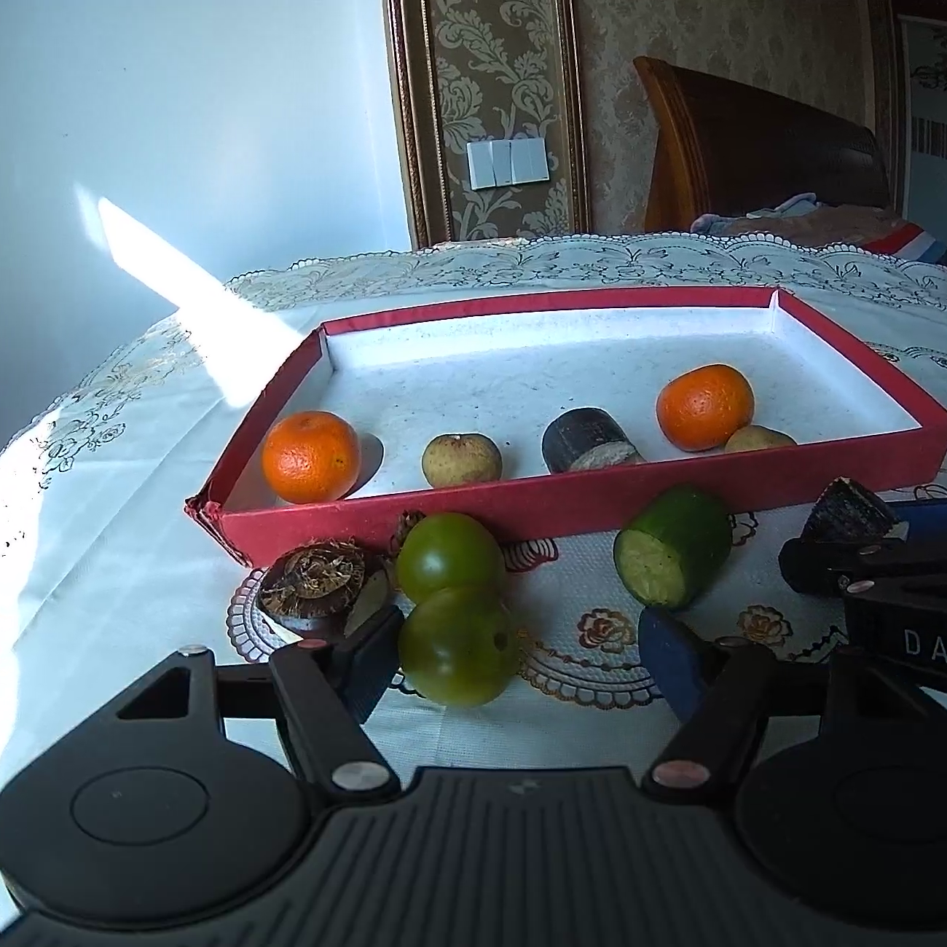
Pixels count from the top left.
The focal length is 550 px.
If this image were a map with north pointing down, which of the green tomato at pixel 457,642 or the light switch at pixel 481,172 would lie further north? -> the green tomato
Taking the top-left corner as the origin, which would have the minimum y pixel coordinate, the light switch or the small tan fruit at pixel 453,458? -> the light switch
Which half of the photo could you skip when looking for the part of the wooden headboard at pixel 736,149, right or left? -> left
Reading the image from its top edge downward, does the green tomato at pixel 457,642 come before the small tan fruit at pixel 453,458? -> no
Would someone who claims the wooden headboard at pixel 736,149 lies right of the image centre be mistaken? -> no
